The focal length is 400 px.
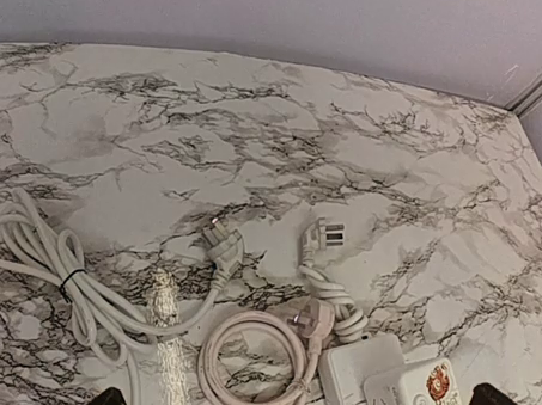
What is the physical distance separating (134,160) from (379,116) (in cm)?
34.0

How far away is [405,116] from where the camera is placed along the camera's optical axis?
0.567 meters

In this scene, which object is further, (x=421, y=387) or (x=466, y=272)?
(x=466, y=272)

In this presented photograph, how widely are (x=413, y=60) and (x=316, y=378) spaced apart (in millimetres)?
497

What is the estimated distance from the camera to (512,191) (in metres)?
0.580

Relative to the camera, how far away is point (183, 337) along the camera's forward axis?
32.4 centimetres

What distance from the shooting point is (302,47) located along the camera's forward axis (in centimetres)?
53.9

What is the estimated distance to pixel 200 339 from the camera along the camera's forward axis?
0.327m

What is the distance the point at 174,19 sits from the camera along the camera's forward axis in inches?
18.04

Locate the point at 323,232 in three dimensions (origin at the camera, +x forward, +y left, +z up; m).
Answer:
(0.410, -0.054, -0.031)

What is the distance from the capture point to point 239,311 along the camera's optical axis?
13.82 inches

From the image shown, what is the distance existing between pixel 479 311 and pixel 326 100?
1.104ft

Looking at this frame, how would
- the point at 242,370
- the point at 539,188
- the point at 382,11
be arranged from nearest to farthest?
the point at 242,370 → the point at 382,11 → the point at 539,188

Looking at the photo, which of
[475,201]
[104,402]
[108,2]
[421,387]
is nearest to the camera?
[104,402]

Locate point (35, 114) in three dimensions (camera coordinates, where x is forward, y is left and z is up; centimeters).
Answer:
(37.4, 25.2, 9.4)

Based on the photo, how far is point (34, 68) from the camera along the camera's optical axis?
400 millimetres

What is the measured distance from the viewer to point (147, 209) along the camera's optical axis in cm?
36.9

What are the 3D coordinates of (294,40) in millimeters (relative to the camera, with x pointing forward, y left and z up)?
(525, -31, 224)

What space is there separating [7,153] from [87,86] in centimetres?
12.0

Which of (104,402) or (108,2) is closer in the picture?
(104,402)

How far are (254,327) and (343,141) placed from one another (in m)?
0.264

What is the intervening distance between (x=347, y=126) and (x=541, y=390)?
44.5 cm

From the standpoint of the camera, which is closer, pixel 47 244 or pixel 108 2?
pixel 47 244
